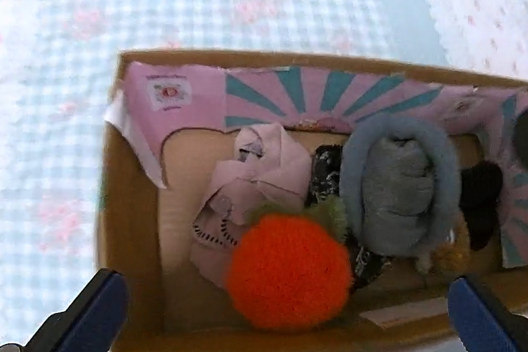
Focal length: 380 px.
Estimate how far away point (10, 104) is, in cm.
28.3
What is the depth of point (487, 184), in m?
0.31
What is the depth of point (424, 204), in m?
0.24
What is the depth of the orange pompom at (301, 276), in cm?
24.7
